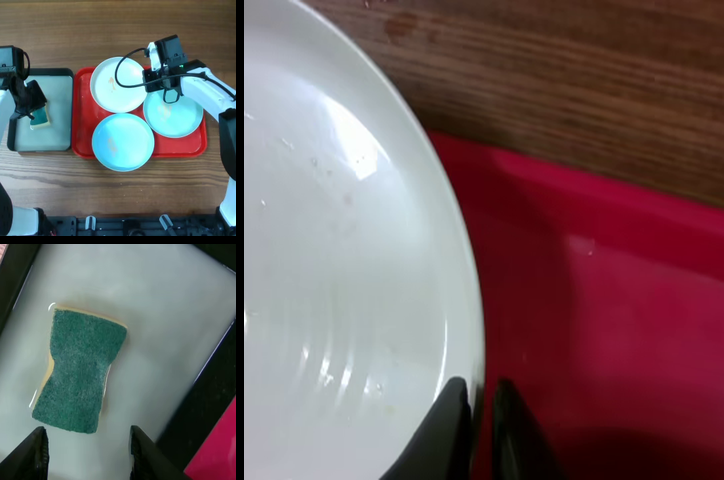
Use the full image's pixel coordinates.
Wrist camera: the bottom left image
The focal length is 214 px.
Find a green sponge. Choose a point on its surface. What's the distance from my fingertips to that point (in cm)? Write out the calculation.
Where the fingertips would meet: at (86, 437), depth ≈ 9.5 cm
Green sponge: at (78, 372), depth ≈ 15.9 cm
Ahead = object depth - fingertip depth = 15.9 - 9.5 = 6.4 cm
Right of the fingertips ≈ -0.7 cm
Down from the fingertips ≈ -2.7 cm
Straight-line distance = √(ahead² + right² + down²) = √(6.4² + (-0.7)² + (-2.7)²) = 7.0 cm
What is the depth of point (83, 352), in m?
0.15
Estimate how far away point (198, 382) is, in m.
0.19
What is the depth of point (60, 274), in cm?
16.9
